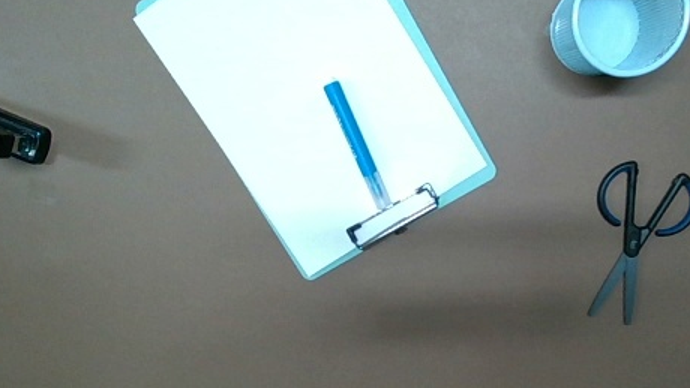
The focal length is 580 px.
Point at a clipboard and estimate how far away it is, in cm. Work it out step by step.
Pixel: (263, 51)
Edge pixels: (216, 139), (416, 24)
Size in pixels = √((416 − 216)² + (139 − 24)²) = 231 px
Physical size ≈ 22.2 cm
Depth = focal length × physical size / size in pixels = 580 × 22.2 / 231 = 55.7 cm
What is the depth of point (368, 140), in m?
0.561
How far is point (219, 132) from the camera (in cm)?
56.5
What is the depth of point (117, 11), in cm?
54.4
